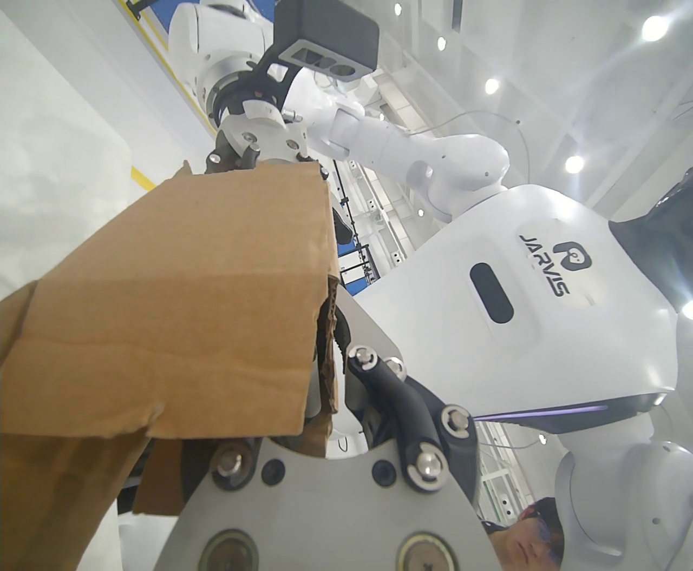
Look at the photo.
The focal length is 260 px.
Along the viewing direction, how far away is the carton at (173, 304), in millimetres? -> 57 millimetres.
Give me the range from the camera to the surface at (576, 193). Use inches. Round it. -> 144 inches.
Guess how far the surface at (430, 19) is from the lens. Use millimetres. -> 4121 millimetres.
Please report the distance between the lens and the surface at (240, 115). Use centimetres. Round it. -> 21 centimetres.
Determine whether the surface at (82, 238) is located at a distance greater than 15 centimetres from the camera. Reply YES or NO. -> YES.
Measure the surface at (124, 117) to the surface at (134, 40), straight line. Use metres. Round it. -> 0.95 metres.
